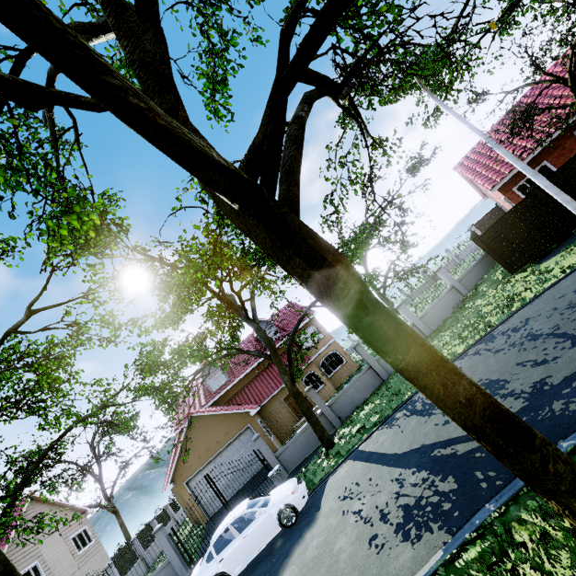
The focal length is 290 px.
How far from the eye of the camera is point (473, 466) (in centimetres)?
575

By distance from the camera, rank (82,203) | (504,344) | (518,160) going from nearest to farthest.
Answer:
1. (82,203)
2. (504,344)
3. (518,160)

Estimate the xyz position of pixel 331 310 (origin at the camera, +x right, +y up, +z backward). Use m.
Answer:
(0.46, -0.24, -3.11)

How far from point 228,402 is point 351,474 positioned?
17498 mm

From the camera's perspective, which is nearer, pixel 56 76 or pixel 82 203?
pixel 82 203

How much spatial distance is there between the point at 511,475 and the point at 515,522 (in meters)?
0.89

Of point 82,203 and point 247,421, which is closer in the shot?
point 82,203

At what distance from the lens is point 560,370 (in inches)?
242

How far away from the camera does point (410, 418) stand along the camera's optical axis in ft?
32.1

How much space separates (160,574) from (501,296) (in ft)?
64.6

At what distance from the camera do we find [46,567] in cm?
1904

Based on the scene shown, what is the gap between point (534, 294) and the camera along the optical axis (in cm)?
1058

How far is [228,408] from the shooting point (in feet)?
63.9

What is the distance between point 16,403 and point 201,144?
1593 centimetres

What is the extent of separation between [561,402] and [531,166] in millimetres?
17595

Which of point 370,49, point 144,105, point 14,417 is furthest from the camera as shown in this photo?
point 14,417

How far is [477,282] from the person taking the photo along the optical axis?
18.4 metres

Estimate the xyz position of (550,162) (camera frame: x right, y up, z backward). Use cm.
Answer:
(1499, 716, -1675)

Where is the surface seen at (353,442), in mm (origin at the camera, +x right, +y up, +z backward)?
(2659, -6234, -11840)

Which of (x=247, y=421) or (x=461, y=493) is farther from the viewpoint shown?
(x=247, y=421)

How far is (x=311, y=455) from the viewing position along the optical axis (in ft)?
48.3

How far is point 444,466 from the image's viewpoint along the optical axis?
6.40 m

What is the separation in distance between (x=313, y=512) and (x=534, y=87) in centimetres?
2800
